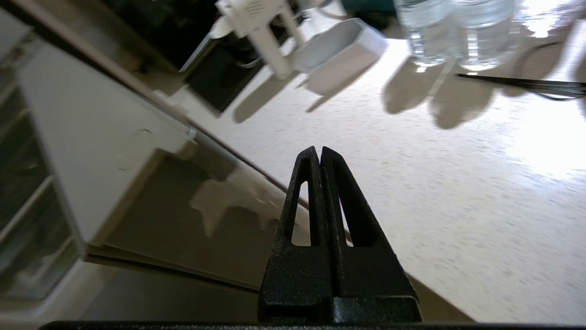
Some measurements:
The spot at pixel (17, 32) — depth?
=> About 46.6 cm
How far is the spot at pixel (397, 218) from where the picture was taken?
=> About 37.7 cm
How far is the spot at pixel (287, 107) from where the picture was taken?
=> About 58.7 cm
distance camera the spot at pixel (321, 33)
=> About 58.7 cm
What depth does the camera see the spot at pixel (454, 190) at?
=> About 35.8 cm
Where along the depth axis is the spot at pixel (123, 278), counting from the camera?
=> About 72.5 cm
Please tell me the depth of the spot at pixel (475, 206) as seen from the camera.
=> About 33.9 cm
